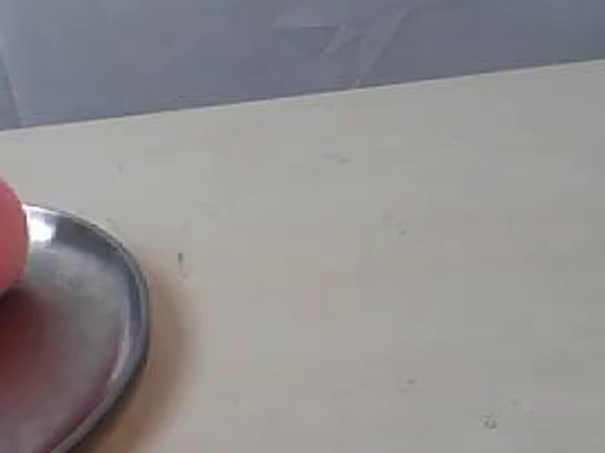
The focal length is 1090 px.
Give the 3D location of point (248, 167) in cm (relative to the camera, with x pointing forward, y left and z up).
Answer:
(59.8, 2.9, 3.2)

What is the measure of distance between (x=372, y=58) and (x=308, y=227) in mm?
259

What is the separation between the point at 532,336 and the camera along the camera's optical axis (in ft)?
1.471

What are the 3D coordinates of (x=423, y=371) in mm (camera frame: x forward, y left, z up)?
(435, -47, -57)

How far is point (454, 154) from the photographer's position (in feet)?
1.920

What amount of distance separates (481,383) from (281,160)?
213 mm

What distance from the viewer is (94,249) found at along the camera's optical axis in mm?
527

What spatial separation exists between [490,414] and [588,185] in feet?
0.559

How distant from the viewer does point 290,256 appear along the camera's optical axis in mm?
516

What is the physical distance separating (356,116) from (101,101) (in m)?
0.230

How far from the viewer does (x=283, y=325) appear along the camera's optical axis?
47.0 centimetres

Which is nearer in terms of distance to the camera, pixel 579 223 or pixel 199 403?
pixel 199 403

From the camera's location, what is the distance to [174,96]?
78.2 cm

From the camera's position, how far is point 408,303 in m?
0.476

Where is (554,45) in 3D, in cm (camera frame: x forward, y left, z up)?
(76.0, -16.1, 11.7)

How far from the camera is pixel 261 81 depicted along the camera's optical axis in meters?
0.775

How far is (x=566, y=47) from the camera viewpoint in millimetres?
761

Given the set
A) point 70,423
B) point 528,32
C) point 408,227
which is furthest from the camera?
point 528,32

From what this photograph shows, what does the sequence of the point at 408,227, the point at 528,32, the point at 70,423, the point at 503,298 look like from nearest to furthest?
1. the point at 70,423
2. the point at 503,298
3. the point at 408,227
4. the point at 528,32

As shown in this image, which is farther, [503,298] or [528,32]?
[528,32]

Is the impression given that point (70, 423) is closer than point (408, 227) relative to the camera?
Yes

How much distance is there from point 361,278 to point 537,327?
8.0cm

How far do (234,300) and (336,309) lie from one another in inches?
1.84
